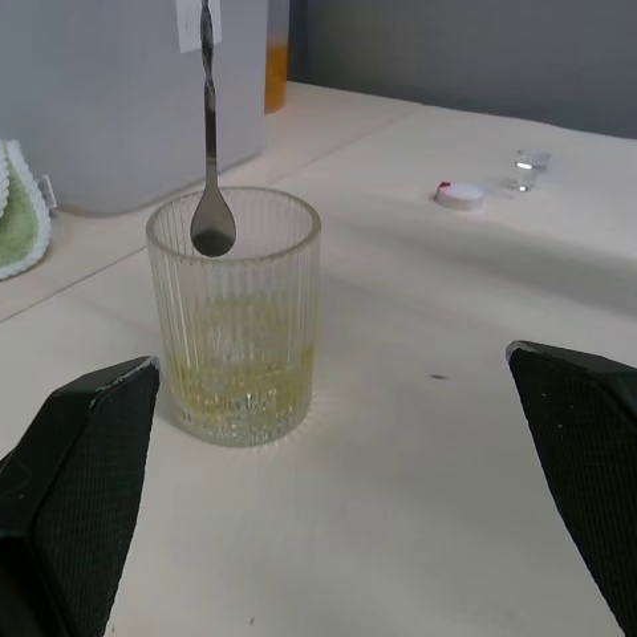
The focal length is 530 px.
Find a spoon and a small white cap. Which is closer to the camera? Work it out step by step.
Spoon: pixel (214, 226), depth ≈ 22.4 cm
Small white cap: pixel (455, 195), depth ≈ 43.5 cm
Compare the depths: 22.4 < 43.5
Closer to the camera: spoon
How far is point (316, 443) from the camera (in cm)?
23.7
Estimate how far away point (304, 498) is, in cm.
21.3
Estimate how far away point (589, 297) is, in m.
0.33
